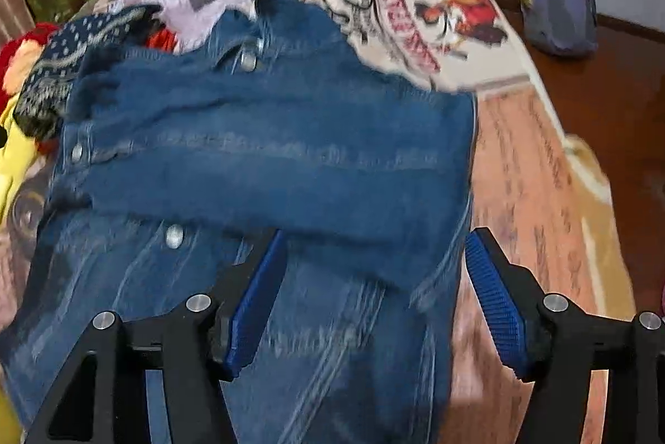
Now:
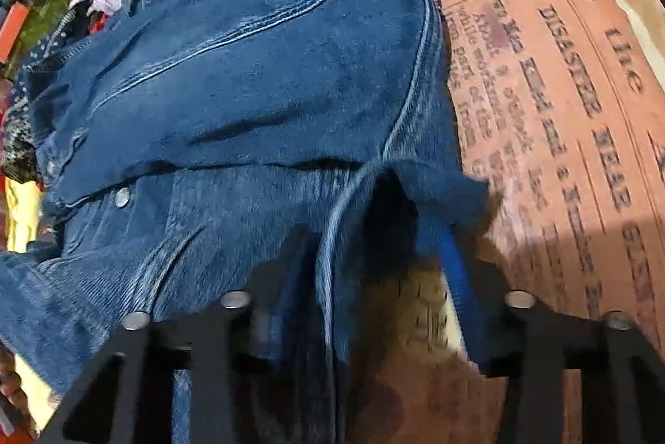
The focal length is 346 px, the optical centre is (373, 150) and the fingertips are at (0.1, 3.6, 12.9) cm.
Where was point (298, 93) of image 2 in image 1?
[369, 230]
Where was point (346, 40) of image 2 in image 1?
[410, 207]
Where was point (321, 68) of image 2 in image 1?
[389, 220]
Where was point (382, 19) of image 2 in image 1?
[438, 204]
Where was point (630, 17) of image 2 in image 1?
[587, 247]
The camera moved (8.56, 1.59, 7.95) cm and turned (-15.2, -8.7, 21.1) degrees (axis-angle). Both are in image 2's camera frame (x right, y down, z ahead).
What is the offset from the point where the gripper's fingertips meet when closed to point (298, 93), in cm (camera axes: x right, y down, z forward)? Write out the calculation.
In image 1: (369, 230)
Lens distortion: small
Corrected for the turn = (369, 230) rotated by (15.2, 8.7, -21.1) degrees = (433, 126)
Shift in x = 433 − 298 = 135 px
Pixels from centre = 433 − 373 = 60 px
Depth = (focal length × move right − pixels from centre × move ahead) ÷ shift = (346 × 8.56 − 60 × 7.95) ÷ 135 = (2961.76 − 477) ÷ 135 = 2484.76 ÷ 135 = 18.4 cm
Right of the camera = (x − centre x) × depth ÷ focal length = (298 − 373) × 18.4 ÷ 346 = -4.0 cm
Down from the camera = (y − centre y) × depth ÷ focal length = (93 − 150) × 18.4 ÷ 346 = -3.0 cm
From the fingertips = (right, down, depth) − fingertips = (-4.0, -3.0, 18.4) − (0.1, 3.6, 12.9) = (-4.1, -6.6, 5.5) cm
Would closing now pinch that exact spot? no
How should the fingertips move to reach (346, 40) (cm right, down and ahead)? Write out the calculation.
In image 1: (410, 207)
Lens distortion: small
Corrected for the turn = (410, 207) rotated by (15.2, 8.7, -21.1) degrees = (465, 89)
Shift in x = 465 − 346 = 119 px
Pixels from centre = 465 − 373 = 92 px
Depth = (focal length × move right − pixels from centre × move ahead) ÷ shift = (346 × 8.56 − 92 × 7.95) ÷ 119 = (2961.76 − 731.4) ÷ 119 = 2230.36 ÷ 119 = 18.7 cm
Right of the camera ≈ -1.5 cm
Down from the camera ≈ -6.2 cm
From the fingertips = (right, down, depth) − fingertips = (-1.5, -6.2, 18.7) − (0.1, 3.6, 12.9) = (-1.6, -9.8, 5.8) cm
Would closing now pinch that exact spot? no
